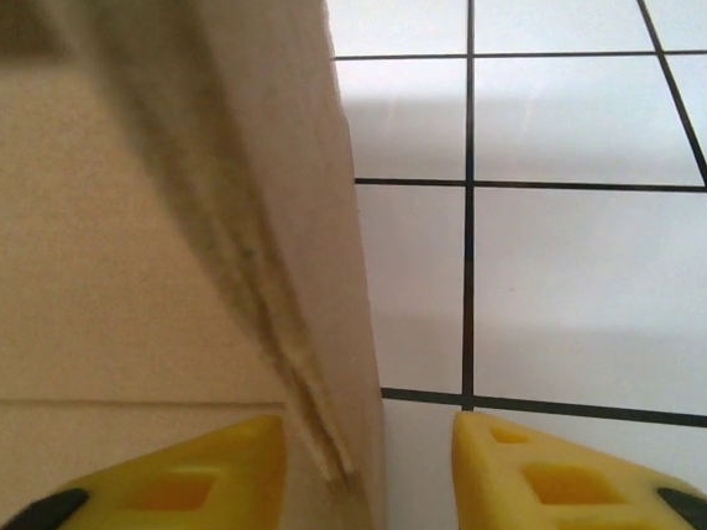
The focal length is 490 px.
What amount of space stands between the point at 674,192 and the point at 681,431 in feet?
0.341

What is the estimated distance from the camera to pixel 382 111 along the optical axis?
0.834ft

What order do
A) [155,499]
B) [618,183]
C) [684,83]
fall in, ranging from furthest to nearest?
[684,83] → [618,183] → [155,499]

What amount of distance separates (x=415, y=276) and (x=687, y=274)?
0.102 metres

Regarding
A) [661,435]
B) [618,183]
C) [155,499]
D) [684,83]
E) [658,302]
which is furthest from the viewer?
[684,83]

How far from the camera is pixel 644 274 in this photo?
0.598 ft

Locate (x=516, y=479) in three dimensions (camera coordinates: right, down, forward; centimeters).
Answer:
(2.2, 2.9, 6.6)

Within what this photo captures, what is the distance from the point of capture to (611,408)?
15.6 cm

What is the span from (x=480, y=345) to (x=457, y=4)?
23.7cm

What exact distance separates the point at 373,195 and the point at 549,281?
8.3cm

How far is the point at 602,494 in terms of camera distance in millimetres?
65

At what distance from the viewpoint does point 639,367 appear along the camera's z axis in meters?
0.162

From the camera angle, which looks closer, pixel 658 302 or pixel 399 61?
pixel 658 302

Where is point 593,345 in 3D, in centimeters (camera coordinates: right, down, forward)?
(8.4, 2.8, 16.9)

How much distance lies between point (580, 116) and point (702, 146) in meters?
0.054

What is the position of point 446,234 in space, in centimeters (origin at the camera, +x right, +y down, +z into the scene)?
(3.9, -1.3, 20.4)

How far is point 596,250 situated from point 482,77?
12.2 centimetres

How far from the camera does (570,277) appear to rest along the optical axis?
185 millimetres

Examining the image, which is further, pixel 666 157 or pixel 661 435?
pixel 666 157

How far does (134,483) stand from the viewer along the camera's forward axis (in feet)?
0.220

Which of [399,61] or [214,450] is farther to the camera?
[399,61]

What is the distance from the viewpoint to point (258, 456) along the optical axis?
7.5cm

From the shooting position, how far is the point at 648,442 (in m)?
0.149
